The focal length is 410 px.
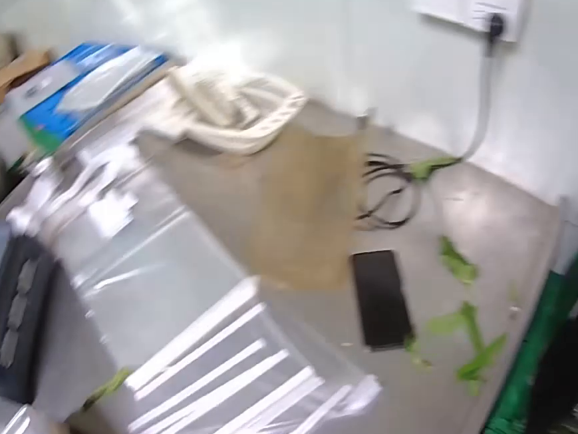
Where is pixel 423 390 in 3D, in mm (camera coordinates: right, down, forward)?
(188, 237, 507)

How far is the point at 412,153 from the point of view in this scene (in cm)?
84.3

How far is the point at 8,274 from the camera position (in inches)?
23.93

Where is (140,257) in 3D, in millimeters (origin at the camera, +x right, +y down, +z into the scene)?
(-271, 67, 710)

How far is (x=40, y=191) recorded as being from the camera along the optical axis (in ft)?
2.78

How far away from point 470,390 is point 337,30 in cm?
71.6

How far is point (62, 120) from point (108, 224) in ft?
1.78

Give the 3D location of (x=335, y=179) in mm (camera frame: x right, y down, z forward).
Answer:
(85, -71, 757)

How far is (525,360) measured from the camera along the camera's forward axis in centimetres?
68.8

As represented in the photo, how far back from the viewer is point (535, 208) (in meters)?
0.67

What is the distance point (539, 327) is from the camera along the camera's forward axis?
697mm

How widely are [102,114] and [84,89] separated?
0.784 ft

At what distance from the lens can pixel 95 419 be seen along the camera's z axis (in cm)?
53.2

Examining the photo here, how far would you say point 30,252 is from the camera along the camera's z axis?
0.68 metres

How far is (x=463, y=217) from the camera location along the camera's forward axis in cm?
74.7
